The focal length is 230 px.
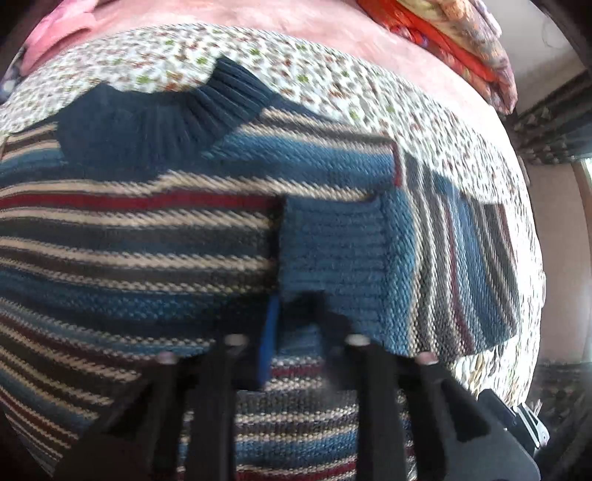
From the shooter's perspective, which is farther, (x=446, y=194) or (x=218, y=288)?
(x=446, y=194)

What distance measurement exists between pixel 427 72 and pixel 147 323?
0.510m

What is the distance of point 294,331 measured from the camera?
0.395ft

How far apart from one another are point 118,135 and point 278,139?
112 millimetres

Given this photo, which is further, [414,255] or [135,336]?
[414,255]

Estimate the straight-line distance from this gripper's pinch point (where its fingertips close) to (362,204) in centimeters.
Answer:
7.3

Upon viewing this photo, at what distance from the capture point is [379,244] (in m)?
0.135

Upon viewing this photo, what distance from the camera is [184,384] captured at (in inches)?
2.51

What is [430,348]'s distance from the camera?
13.6 centimetres

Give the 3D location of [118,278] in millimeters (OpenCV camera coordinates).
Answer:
(-100, 20, 98)

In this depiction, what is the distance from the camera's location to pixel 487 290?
16.1 cm

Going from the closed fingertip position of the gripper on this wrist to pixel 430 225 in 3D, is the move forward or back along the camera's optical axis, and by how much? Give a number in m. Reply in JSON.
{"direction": "forward", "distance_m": 0.024}

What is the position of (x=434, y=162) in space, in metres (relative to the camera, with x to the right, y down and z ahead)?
(0.151, -0.089, 0.205)

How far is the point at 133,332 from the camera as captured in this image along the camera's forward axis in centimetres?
9.6

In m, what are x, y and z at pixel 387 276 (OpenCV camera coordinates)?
(0.056, 0.021, 0.133)

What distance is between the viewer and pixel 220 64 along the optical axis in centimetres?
11.5

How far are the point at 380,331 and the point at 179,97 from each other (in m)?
0.212

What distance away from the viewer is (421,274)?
0.464 ft

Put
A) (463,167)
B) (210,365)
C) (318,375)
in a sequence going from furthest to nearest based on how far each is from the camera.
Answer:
(463,167), (318,375), (210,365)

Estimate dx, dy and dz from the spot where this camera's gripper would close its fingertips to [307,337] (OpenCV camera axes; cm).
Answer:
(0.6, 1.9, -0.8)

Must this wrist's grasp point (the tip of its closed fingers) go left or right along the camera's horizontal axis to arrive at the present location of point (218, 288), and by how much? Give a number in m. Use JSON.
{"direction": "left", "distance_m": 0.042}

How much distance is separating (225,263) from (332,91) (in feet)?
0.612

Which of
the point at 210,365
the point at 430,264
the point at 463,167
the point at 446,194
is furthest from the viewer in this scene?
the point at 463,167

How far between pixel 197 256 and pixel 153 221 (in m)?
0.034

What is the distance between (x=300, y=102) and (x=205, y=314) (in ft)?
0.580

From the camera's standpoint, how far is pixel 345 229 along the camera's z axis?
0.434 feet

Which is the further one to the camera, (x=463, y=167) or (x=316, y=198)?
(x=463, y=167)
